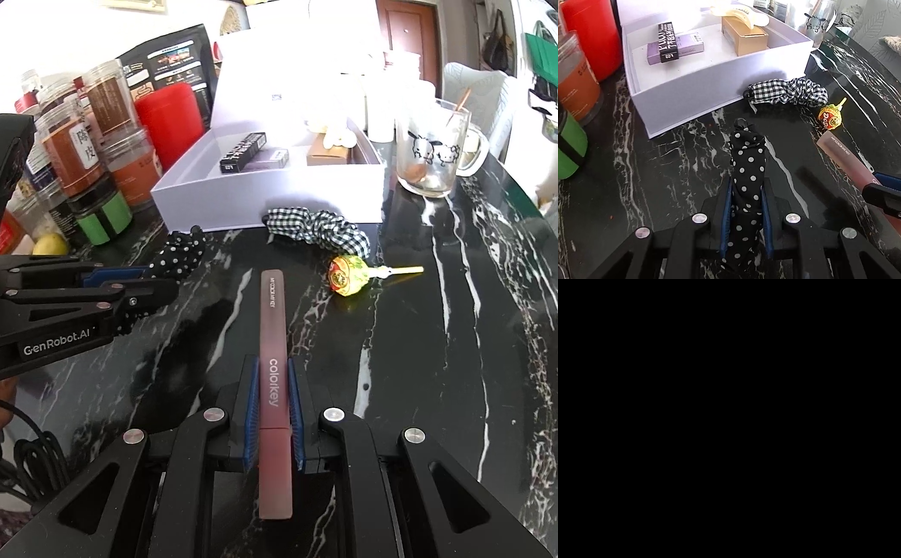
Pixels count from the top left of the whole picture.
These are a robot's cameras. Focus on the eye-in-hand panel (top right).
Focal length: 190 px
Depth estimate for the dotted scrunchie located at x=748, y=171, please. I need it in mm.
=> 111 millimeters
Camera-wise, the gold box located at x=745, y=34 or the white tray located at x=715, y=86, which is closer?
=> the white tray
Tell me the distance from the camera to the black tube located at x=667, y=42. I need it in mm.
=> 227 millimeters
